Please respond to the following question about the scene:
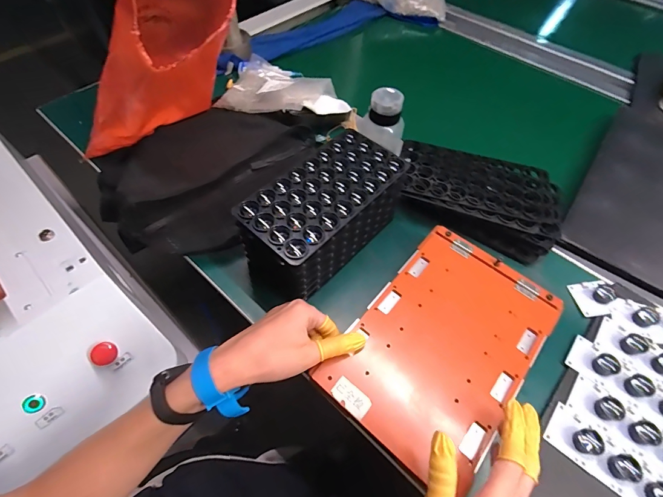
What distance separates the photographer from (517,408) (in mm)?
279

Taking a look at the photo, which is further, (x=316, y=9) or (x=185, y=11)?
(x=316, y=9)

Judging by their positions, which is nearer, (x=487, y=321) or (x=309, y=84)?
(x=487, y=321)

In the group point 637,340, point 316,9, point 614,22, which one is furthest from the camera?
point 614,22

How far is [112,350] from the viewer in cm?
43.7

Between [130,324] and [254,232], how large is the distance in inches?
10.10

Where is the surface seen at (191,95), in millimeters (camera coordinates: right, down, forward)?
(-214, -233, 513)

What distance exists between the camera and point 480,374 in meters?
0.335

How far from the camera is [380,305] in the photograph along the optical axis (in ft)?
1.231

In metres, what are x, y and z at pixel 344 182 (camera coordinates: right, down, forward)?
(0.015, -0.075, 0.382)

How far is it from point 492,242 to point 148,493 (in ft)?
1.899

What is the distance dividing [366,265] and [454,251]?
0.114 meters

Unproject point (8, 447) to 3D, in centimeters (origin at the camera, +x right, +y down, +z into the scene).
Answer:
(-38.3, 23.5, 39.7)

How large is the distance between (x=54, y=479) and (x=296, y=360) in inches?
9.56

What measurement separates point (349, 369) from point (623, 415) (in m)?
0.274

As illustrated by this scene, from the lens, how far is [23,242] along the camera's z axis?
1.526ft

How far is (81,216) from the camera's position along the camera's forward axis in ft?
2.482

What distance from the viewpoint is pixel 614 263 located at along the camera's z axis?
0.448m

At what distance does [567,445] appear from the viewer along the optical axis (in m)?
0.330

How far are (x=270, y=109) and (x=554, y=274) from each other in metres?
0.495

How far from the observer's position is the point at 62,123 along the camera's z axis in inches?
22.01

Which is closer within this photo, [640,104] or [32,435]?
[32,435]

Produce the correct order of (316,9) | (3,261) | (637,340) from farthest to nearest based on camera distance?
(316,9), (3,261), (637,340)
